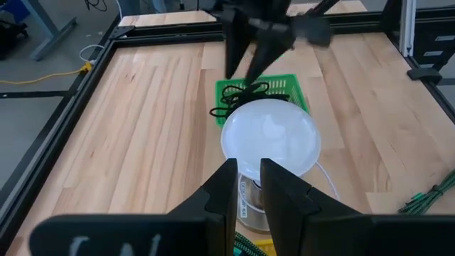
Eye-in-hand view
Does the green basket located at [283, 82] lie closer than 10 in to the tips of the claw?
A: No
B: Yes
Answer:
A
